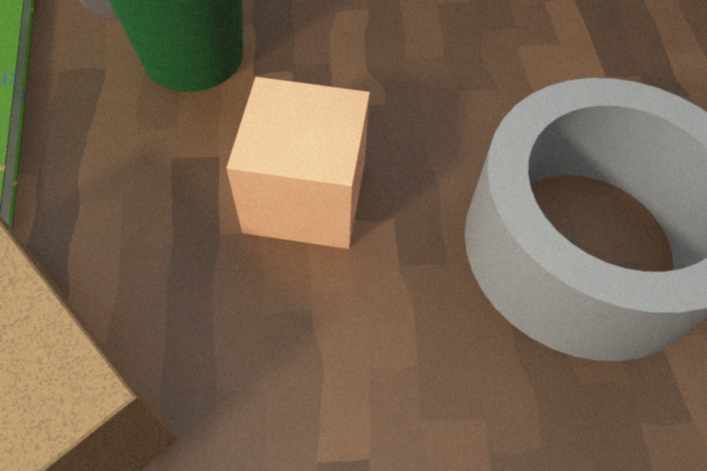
Question: For this image, determine the depth of point x=255, y=144.
Answer: Approximately 9.5 in

Question: Which is the more faraway one, point x=548, y=90 or point x=664, y=323?
Answer: Point x=548, y=90

Question: What is the depth value of the block at x=300, y=161?
Answer: Approximately 9.3 in

